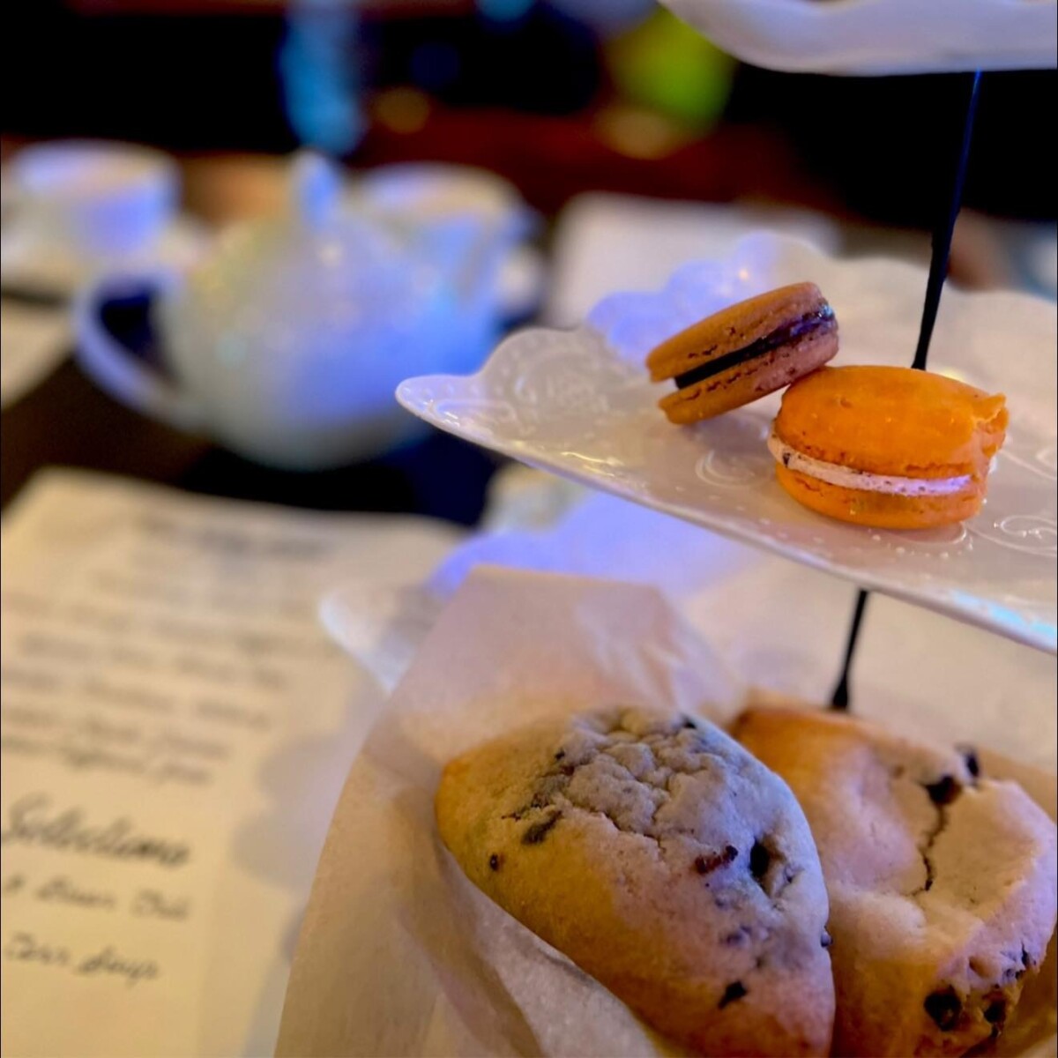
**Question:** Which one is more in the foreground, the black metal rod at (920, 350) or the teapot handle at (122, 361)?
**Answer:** the black metal rod

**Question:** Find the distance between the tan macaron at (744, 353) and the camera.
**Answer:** roughly 0.329 meters

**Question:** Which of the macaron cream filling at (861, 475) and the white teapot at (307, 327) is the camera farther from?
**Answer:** the white teapot

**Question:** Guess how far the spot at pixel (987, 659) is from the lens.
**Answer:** roughly 0.456 meters

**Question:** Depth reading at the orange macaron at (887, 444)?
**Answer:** roughly 0.319 meters

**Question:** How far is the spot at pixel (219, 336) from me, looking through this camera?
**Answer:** roughly 0.584 meters

